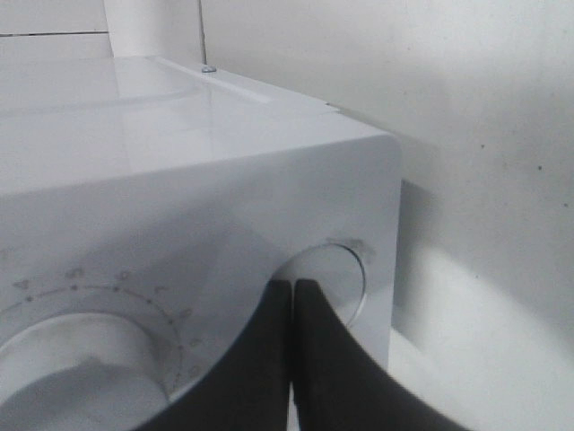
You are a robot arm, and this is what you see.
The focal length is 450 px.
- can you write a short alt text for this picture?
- a dark pointed gripper reaches toward a round button on the front of a pale, boxy object.
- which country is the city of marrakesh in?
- morocco
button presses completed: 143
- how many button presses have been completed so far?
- 143 button presses have been completed so far.
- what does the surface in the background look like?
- plain, pale and lightly speckled
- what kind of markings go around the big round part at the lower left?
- a ring of small dots and marks
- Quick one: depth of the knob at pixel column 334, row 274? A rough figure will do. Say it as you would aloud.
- thirteen centimetres
